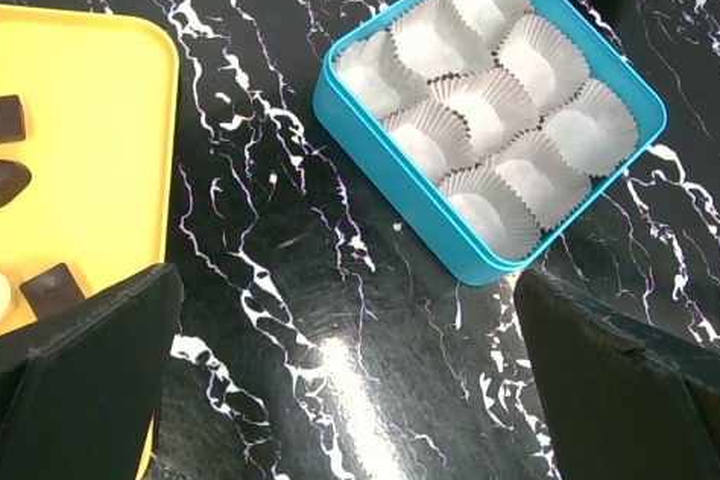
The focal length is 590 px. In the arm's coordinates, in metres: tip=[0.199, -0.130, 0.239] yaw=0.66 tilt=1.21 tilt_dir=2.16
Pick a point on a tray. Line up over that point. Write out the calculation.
Tray: pixel (97, 173)
Spot straight below the gripper: (276, 359)
Gap right in the image ≈ -0.119 m
Gap up in the image ≈ 0.110 m
Image right, in the arm's axes = (cos(yaw), sin(yaw)) = (cos(0.66), sin(0.66)) = (0.790, 0.613)
Image up, in the arm's axes = (-sin(yaw), cos(yaw)) = (-0.613, 0.790)
Move = gap right · image right + gap up · image up = -0.119 · (0.790, 0.613) + 0.110 · (-0.613, 0.790) = (-0.161, 0.014) m
Target = tip + move = (0.199, -0.130) + (-0.161, 0.014) = (0.038, -0.116) m
Distance to move = √((-0.161)² + 0.014²) = 0.162 m
Lined up already (within 0.02 m)? 0.162 ≥ 0.02, so no
